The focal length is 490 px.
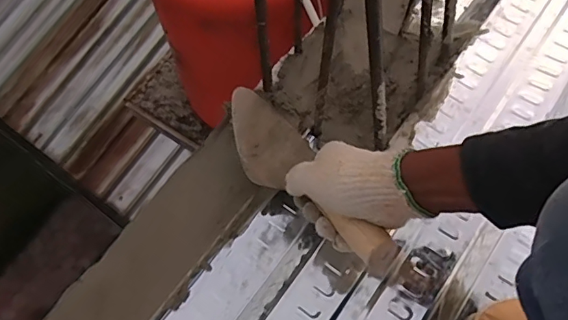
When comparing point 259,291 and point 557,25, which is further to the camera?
point 557,25

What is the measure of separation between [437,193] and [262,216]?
0.245m

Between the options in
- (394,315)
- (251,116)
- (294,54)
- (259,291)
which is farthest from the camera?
(294,54)

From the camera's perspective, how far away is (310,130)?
24.50 inches

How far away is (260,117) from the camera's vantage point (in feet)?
2.011

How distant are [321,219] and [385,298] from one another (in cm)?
11.1

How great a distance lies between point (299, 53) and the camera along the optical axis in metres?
0.683

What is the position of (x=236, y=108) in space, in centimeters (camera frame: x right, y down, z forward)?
(-5.8, -6.4, 60.8)

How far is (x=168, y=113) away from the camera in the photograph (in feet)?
8.031

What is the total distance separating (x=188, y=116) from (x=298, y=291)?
2.056 metres

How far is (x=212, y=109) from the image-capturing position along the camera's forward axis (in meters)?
2.208

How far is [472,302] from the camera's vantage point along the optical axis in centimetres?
54.8

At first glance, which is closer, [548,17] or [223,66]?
[548,17]

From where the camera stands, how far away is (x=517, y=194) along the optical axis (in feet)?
1.185

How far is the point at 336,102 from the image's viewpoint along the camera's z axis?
653 millimetres

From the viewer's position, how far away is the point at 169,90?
2566mm

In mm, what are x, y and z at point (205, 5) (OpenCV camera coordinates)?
(-291, -570, 1818)

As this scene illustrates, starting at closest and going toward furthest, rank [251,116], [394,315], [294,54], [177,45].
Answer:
[394,315]
[251,116]
[294,54]
[177,45]

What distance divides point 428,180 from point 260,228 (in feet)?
0.790

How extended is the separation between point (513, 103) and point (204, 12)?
1452mm

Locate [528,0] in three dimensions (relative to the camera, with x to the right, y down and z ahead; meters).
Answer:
(0.333, -0.217, 0.671)

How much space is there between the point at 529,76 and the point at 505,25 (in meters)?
0.085

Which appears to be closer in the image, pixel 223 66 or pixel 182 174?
pixel 182 174
